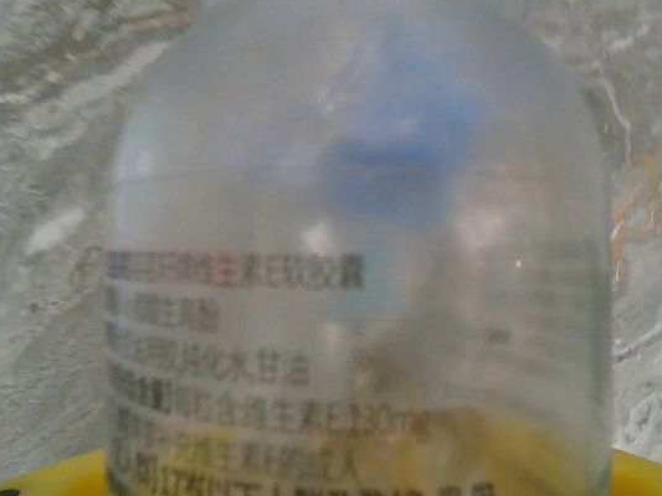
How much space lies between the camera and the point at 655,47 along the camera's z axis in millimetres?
155

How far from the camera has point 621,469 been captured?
65 mm

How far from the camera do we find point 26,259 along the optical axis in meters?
0.216

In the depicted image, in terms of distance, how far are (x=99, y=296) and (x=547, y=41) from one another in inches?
7.69

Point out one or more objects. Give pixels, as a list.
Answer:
- clear bottle [359, 274]

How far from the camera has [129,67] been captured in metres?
0.218

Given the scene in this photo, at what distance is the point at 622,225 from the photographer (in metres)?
0.149

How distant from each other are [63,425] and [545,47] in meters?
0.231

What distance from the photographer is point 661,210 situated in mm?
146

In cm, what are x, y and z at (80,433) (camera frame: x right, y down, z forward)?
(-9.9, 7.3, 19.3)

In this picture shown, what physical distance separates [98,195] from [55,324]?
57 millimetres

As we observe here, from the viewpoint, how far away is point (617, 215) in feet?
0.491

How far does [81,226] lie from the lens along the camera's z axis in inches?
8.29

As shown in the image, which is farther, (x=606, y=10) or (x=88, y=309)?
(x=88, y=309)

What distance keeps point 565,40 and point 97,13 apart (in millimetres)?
202

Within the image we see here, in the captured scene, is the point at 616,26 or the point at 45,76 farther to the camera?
the point at 45,76

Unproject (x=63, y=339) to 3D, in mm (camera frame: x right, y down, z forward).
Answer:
(-110, 38, 203)
